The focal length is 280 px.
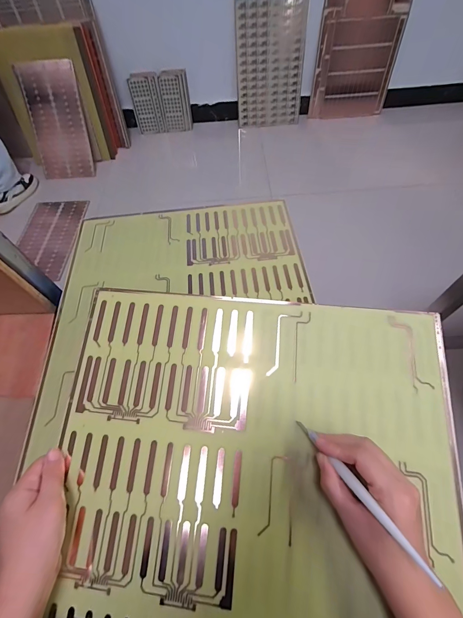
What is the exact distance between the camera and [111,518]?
0.304m

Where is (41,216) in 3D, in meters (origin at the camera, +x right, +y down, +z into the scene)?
(-0.915, -0.442, 1.369)

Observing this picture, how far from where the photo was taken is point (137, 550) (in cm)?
29.4

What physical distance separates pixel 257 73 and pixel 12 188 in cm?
133.1

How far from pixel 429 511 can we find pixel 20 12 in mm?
2151

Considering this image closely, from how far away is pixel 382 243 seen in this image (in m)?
1.748

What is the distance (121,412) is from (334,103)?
1.887 metres

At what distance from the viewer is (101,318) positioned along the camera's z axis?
1.224 ft

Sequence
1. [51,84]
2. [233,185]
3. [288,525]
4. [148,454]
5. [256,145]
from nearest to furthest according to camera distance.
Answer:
1. [288,525]
2. [148,454]
3. [51,84]
4. [256,145]
5. [233,185]

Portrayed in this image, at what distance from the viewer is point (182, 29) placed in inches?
63.75

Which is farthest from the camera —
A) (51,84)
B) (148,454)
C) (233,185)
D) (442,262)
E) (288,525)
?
(233,185)

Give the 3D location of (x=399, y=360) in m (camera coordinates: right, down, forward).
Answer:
(0.196, 0.060, 0.333)

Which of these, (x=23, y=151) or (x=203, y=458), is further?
(x=23, y=151)

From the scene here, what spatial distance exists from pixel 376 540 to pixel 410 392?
0.152m

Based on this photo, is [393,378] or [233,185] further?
[233,185]

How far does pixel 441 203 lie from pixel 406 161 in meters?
0.335

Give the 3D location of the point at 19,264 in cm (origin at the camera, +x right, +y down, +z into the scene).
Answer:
(-35.2, -7.3, 47.4)

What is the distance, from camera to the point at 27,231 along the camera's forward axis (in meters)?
1.273

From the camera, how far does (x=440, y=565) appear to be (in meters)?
0.273

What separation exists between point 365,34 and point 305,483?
1894mm

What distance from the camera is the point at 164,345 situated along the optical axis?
355 mm

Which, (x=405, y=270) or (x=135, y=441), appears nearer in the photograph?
(x=135, y=441)

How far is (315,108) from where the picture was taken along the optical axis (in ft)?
5.192
